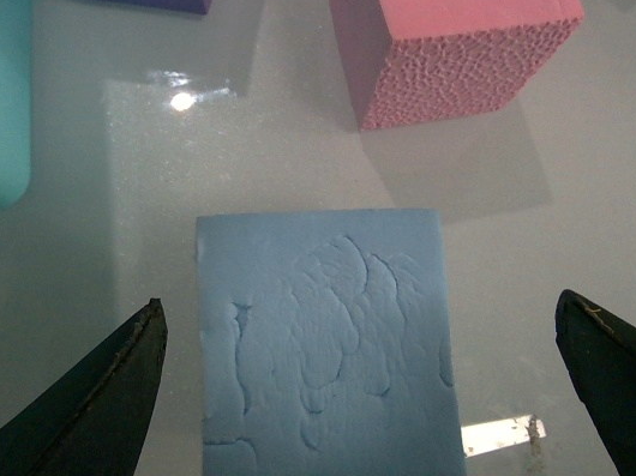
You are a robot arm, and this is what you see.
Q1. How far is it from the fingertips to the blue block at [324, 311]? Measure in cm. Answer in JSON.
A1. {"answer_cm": 0.9}

